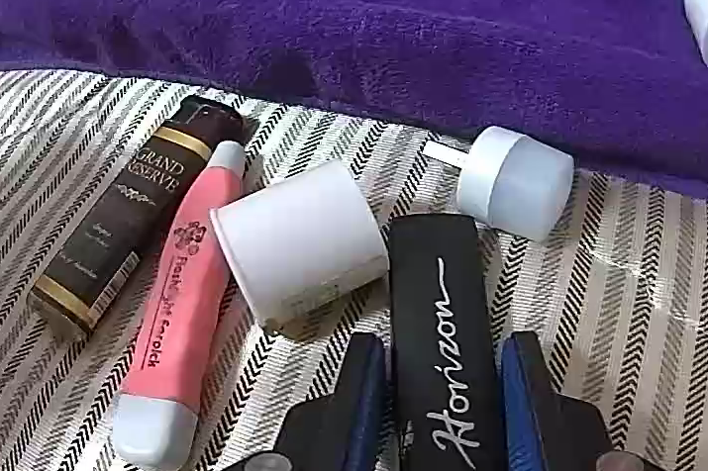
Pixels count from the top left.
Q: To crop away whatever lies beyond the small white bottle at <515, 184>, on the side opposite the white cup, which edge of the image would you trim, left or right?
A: Right.
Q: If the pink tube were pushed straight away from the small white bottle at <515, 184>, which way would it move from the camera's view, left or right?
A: Left.
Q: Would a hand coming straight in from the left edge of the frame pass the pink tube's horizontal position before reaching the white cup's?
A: Yes.
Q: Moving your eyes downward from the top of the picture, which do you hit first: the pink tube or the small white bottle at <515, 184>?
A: The small white bottle.
